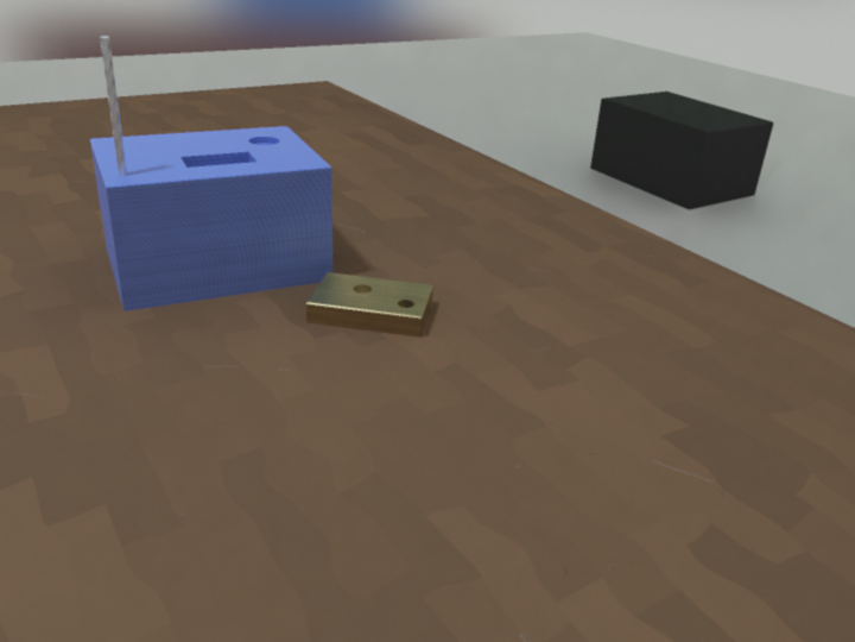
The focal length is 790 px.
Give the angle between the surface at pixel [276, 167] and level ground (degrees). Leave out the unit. 2
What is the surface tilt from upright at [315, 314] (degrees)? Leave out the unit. 0
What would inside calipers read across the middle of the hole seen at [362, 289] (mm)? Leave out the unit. 11
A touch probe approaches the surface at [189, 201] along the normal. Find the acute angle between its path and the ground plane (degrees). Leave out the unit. 0
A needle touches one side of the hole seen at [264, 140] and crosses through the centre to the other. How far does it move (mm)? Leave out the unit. 19
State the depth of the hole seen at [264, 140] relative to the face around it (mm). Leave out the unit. 4
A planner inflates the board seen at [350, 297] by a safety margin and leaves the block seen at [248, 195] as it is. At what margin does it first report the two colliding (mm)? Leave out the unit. 12
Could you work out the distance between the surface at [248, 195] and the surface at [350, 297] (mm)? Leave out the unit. 78
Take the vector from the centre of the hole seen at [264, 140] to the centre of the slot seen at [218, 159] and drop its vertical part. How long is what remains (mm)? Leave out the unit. 44
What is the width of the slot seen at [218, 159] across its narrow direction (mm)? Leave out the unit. 20
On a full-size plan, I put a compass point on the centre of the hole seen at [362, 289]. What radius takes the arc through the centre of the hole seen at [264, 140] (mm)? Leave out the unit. 101
